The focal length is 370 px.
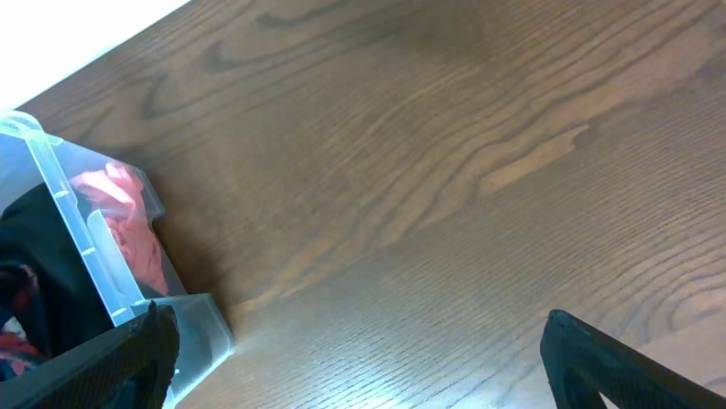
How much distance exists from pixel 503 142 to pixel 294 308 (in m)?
0.26

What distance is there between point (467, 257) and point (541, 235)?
0.07 meters

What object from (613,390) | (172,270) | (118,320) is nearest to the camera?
(613,390)

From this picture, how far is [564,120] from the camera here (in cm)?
34.7

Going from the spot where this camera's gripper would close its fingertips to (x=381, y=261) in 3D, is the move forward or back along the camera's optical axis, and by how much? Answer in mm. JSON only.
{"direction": "forward", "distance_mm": 269}

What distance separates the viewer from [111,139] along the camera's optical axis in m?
0.42

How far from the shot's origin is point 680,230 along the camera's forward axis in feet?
1.07

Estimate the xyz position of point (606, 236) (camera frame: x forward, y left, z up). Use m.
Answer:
(0.334, -0.226, -0.031)

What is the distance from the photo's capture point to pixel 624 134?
338 mm

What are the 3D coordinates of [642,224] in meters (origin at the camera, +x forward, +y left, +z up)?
(0.330, -0.256, -0.019)

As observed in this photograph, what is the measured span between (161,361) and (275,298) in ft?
0.98

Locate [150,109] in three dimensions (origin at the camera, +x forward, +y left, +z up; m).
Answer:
(0.418, 0.239, 0.106)

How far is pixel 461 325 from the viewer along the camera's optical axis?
34.7 cm

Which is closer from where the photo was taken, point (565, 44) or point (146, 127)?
point (565, 44)

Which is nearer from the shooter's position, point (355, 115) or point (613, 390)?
point (613, 390)

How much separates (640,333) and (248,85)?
1.475 feet

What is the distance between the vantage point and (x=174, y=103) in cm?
41.3

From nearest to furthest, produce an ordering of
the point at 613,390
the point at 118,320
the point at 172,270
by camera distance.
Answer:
the point at 613,390 < the point at 118,320 < the point at 172,270

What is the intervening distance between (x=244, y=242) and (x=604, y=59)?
0.40 m

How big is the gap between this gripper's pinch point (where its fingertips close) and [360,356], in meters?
0.29

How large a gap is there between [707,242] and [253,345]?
0.43 meters

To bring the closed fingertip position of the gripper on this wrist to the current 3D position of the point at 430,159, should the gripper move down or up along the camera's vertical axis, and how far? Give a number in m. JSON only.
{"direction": "up", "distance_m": 0.077}

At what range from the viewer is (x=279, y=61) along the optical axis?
0.40 metres

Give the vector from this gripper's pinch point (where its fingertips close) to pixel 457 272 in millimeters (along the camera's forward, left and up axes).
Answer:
(257, -94, -31)

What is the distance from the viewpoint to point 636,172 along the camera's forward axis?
0.33 m

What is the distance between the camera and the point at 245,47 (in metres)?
0.40

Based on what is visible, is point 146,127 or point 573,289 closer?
point 573,289
